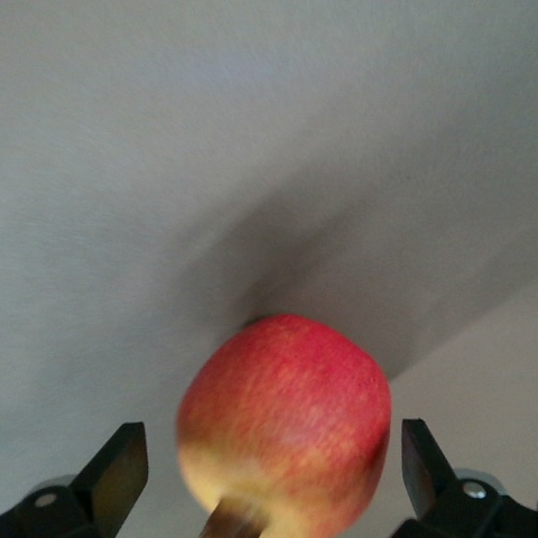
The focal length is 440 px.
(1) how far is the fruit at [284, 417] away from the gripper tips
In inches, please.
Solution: 1.5 inches
